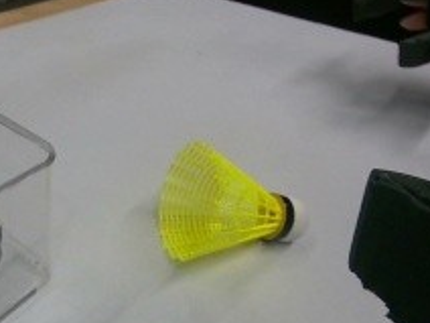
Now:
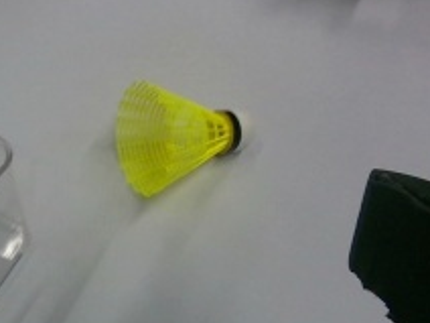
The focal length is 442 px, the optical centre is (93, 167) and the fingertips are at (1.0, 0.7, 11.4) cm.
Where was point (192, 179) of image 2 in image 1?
[234, 258]
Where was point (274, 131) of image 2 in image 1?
[330, 229]
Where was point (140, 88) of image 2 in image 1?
[193, 153]
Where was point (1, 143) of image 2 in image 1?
[45, 146]
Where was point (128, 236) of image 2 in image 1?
[155, 299]
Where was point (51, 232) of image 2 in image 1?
[73, 278]
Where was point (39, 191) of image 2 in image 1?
[70, 238]
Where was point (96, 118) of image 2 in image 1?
[141, 186]
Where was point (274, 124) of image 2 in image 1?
[330, 224]
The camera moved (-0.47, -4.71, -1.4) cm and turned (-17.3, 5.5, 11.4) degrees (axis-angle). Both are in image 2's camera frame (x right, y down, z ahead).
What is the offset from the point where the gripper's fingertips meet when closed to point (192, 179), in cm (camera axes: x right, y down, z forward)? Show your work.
In image 1: (234, 258)
Lens distortion: small
Without the rotation = (234, 258) rotated by (17.3, -5.5, -11.4) degrees = (189, 99)
Shift in y = 99 - 179 = -80 px
Pixels from centre = 99 - 167 = -68 px
Depth = (focal length * move down - pixels from centre * move ahead) / shift = (442 * (-4.71) - (-68) * (-1.4)) / (-80) = (-2081.82 - 95.2) / (-80) = -2177.02 / (-80) = 27.2 cm
Right of the camera = (x - centre x) * depth / focal length = (192 - 93) * 27.2 / 442 = 6.1 cm
Down from the camera = (y - centre y) * depth / focal length = (179 - 167) * 27.2 / 442 = 0.7 cm
From the fingertips = (right, down, depth) - fingertips = (6.1, 0.7, 27.2) - (1.0, 0.7, 11.4) = (5.1, 0.0, 15.8) cm
If I closed now, would that point be between the fingertips? no
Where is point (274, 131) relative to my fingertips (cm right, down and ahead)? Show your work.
In image 1: (330, 229)
Lens distortion: small
Without the rotation = (330, 229) rotated by (17.3, -5.5, -11.4) degrees = (276, 52)
Shift in y = 52 - 131 = -79 px
Pixels from centre = 52 - 167 = -115 px
Depth = (focal length * move down - pixels from centre * move ahead) / shift = (442 * (-4.71) - (-115) * (-1.4)) / (-79) = (-2081.82 - 161) / (-79) = -2242.82 / (-79) = 28.4 cm
Right of the camera = (x - centre x) * depth / focal length = (274 - 93) * 28.4 / 442 = 11.6 cm
Down from the camera = (y - centre y) * depth / focal length = (131 - 167) * 28.4 / 442 = -2.3 cm
From the fingertips = (right, down, depth) - fingertips = (11.6, -2.3, 28.4) - (1.0, 0.7, 11.4) = (10.6, -3.0, 17.0) cm
If I closed now, would that point be between the fingertips? no
